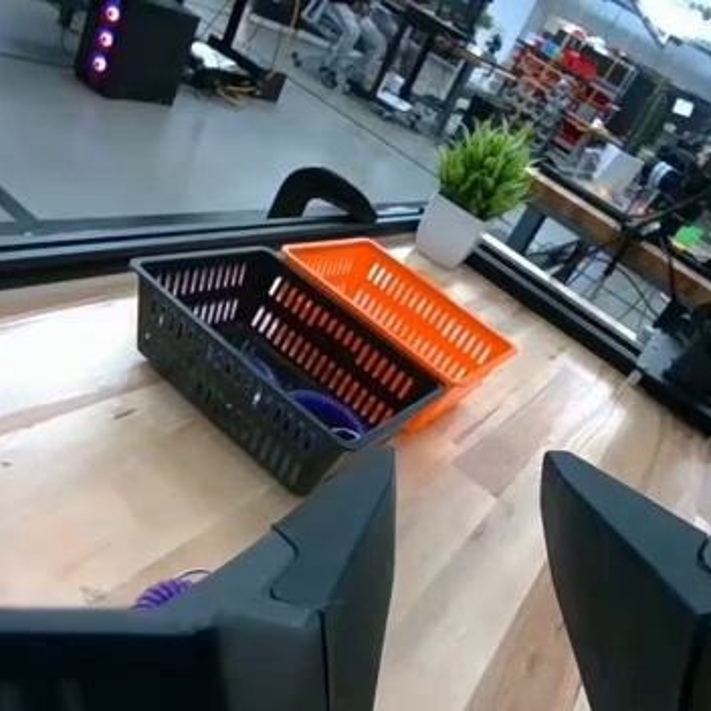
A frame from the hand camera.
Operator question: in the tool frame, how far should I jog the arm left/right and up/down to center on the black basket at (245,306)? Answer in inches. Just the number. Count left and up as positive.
[5.0, -2.0]
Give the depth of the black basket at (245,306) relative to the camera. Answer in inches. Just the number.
16.8
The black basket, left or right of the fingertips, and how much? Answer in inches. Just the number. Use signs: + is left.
5.0
